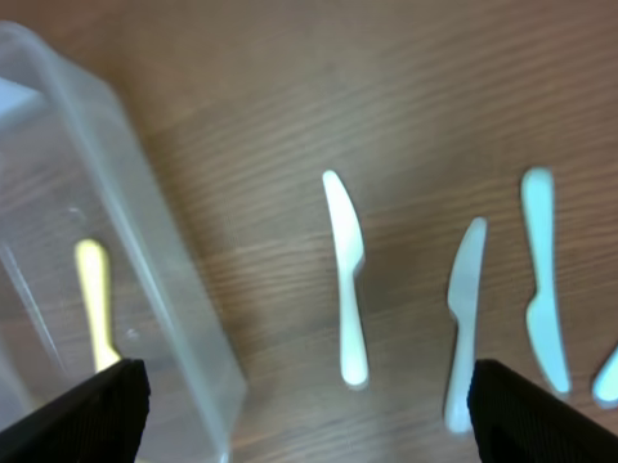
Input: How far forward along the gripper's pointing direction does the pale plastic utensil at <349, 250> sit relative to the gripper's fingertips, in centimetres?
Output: 22.9 centimetres in the pointing direction.
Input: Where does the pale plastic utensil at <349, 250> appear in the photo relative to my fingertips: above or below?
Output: The pale plastic utensil at <349, 250> appears above the fingertips in the photo.
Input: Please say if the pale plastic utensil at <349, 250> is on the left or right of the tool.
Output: Right!
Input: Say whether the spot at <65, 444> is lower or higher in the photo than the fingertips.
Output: The spot at <65, 444> is lower in the photo.
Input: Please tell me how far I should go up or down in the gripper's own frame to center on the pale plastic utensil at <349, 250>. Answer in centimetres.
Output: The gripper should go 8.4 centimetres down.
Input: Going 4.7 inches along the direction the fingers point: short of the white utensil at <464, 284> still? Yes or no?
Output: Yes.
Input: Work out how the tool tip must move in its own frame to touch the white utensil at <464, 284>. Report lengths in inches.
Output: You'd move 5.0 inches right, 4.1 inches down and 8.3 inches forward.
